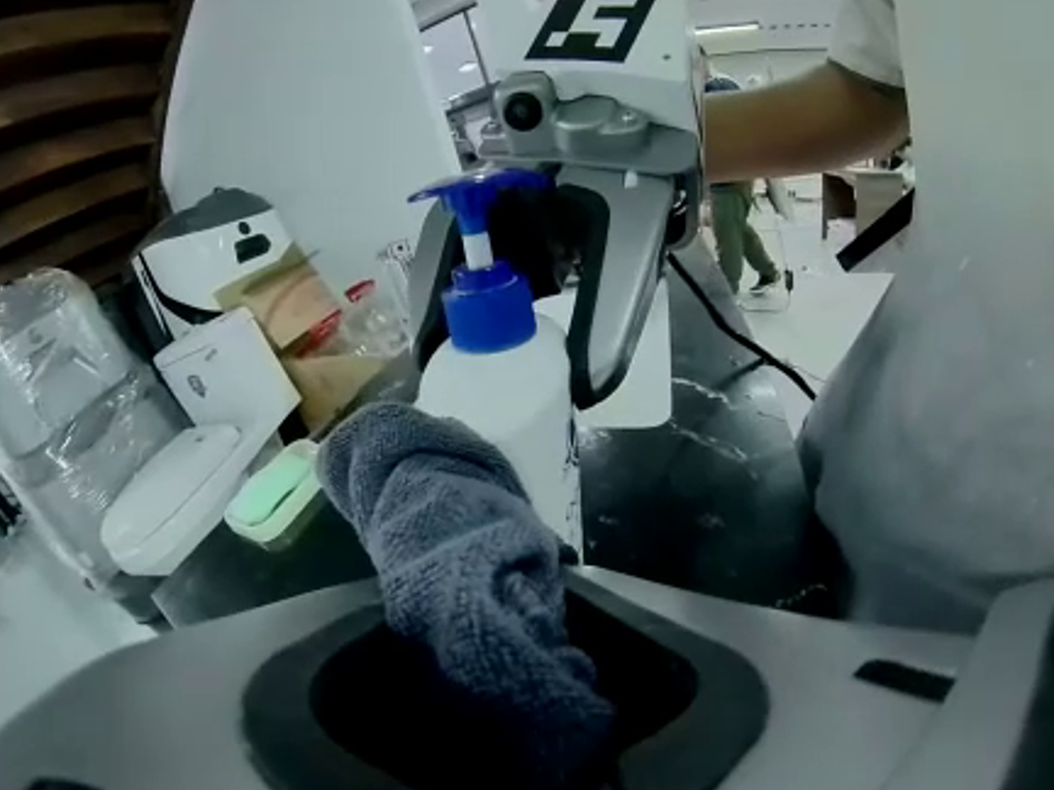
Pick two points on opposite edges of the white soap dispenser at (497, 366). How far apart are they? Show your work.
Actual size ≈ 4.6 cm
Opposite edges: (423, 373), (566, 360)
Apparent size = sqrt((566 - 423)^2 + (373 - 360)^2) = 144 px
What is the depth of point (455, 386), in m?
0.11
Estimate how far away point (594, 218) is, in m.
0.13
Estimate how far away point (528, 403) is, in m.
0.10
